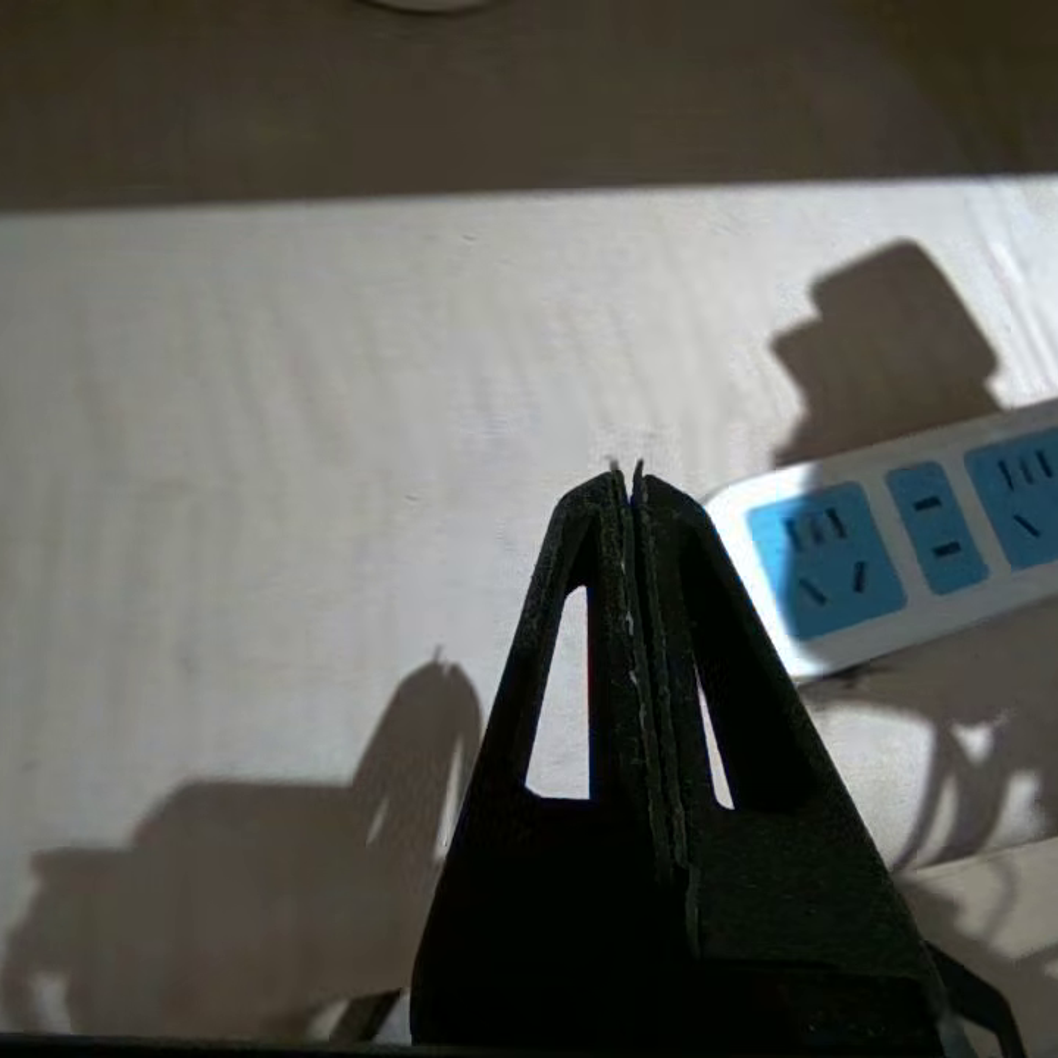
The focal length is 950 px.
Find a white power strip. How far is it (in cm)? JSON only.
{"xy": [916, 534], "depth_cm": 24.4}
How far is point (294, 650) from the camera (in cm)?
23.2
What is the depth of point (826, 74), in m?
0.335
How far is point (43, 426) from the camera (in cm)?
23.6
